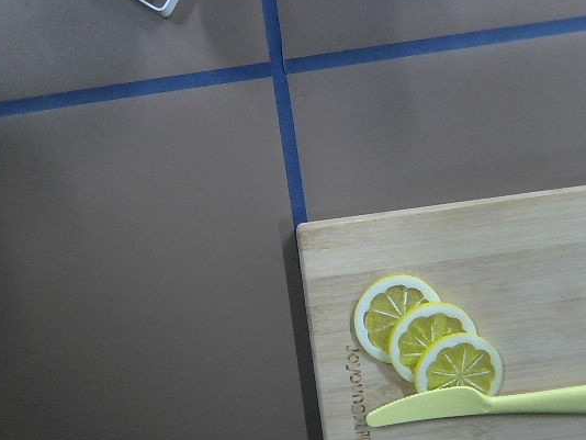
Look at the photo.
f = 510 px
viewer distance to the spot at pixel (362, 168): 35.4cm.
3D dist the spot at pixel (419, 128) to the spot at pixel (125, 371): 26.8cm.
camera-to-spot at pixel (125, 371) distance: 36.3cm.
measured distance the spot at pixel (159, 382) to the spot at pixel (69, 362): 6.5cm.
